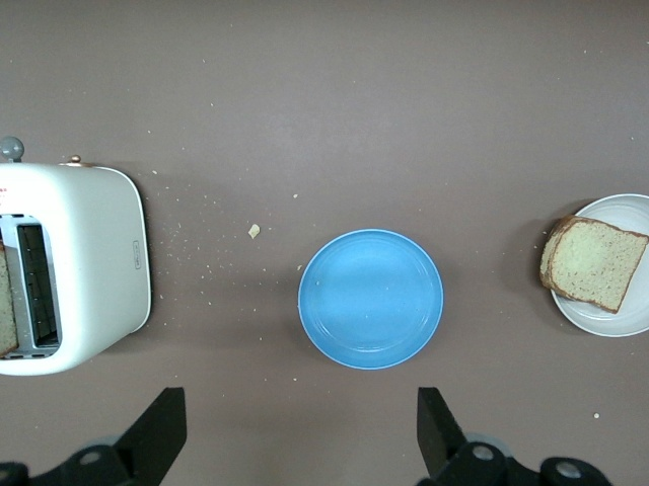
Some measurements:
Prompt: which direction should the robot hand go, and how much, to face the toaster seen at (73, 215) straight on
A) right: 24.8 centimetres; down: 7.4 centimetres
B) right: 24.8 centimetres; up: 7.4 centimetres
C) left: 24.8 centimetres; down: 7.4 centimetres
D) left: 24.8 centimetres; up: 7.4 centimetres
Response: D

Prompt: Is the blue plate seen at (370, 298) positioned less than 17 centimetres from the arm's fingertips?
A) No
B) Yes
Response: A

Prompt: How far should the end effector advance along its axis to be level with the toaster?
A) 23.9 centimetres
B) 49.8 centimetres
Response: A

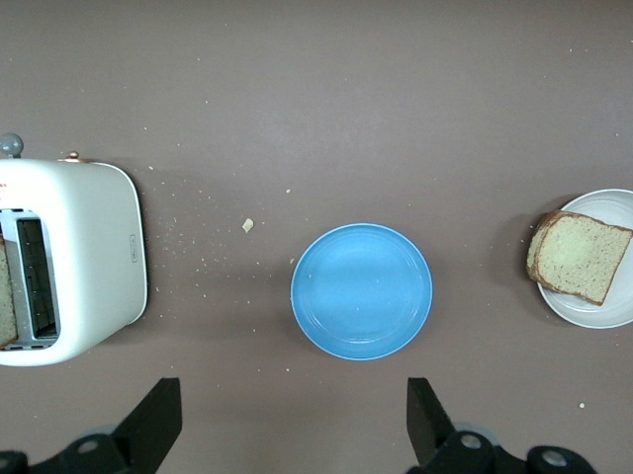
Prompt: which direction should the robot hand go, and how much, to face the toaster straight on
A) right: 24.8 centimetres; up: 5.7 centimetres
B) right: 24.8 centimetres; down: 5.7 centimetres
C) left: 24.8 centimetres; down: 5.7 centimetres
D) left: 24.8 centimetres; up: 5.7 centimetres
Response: D

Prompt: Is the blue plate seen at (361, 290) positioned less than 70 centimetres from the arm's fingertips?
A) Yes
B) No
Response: A

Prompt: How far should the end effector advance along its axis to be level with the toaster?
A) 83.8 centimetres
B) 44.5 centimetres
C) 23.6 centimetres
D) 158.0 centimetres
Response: C

